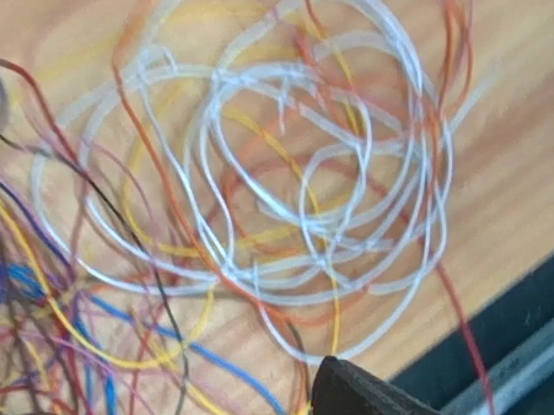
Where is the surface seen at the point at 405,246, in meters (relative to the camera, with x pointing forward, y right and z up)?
(0.410, 0.060, -0.020)

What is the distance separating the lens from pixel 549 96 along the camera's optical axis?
1.501ft

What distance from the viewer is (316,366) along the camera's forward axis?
38.2cm

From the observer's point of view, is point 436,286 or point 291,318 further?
point 436,286

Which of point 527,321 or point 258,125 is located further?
point 527,321

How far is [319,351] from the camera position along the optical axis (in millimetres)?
384

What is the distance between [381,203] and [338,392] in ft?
0.89

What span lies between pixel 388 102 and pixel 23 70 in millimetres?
177

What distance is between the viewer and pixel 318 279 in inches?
15.23

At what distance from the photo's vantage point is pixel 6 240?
32.6 centimetres

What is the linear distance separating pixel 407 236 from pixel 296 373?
0.288 feet

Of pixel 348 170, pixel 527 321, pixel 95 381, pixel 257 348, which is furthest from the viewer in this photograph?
pixel 527 321

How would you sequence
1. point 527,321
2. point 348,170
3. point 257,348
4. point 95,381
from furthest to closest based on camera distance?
point 527,321, point 348,170, point 257,348, point 95,381

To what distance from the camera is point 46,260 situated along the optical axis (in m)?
0.33

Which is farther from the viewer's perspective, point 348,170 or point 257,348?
point 348,170

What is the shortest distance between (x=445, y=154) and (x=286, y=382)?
0.14m

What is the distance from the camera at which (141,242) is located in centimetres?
35.2

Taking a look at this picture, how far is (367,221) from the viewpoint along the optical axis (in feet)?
1.31

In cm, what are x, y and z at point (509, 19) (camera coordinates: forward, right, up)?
(45.1, 11.3, 9.4)

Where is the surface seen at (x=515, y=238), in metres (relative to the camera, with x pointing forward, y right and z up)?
(0.439, 0.116, -0.017)

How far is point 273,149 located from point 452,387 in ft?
0.49

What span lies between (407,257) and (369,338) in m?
0.05

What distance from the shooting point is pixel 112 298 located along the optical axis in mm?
343
